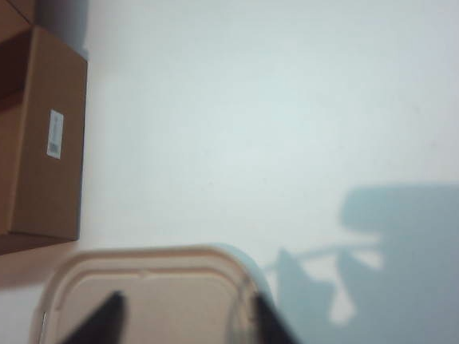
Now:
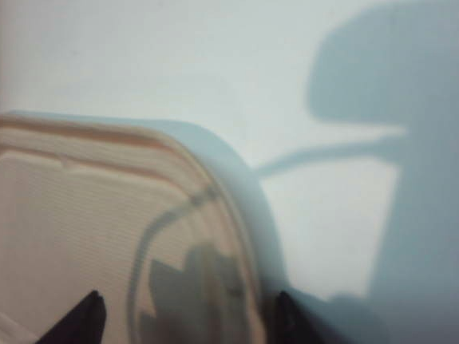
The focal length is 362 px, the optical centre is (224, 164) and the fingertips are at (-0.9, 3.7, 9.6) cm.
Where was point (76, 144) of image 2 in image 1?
[154, 261]
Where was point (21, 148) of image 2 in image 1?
[106, 270]
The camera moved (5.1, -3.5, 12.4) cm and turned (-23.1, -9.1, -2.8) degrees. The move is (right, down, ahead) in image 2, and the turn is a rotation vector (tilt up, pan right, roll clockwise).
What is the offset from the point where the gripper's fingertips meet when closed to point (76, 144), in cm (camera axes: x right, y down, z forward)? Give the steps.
In image 1: (154, 261)
Lens distortion: small
Corrected for the turn = (154, 261) rotated by (23.1, 9.1, 2.8) degrees = (213, 110)
Parallax in x = 213 - 76 = 137 px
Pixels from centre = 213 - 224 = -11 px
Depth = (focal length * move right - pixels from centre * move ahead) / parallax = (362 * 5.1 - (-11) * 12.4) / 137 = (1846.2 - (-136.4)) / 137 = 1982.6 / 137 = 14.5 cm
Right of the camera = (x - centre x) * depth / focal length = (76 - 224) * 14.5 / 362 = -5.9 cm
Down from the camera = (y - centre y) * depth / focal length = (144 - 164) * 14.5 / 362 = -0.8 cm
From the fingertips = (right, down, depth) - fingertips = (-5.9, -0.8, 14.5) - (-0.9, 3.7, 9.6) = (-5.0, -4.5, 4.9) cm
Would the fingertips close on that exact spot? no
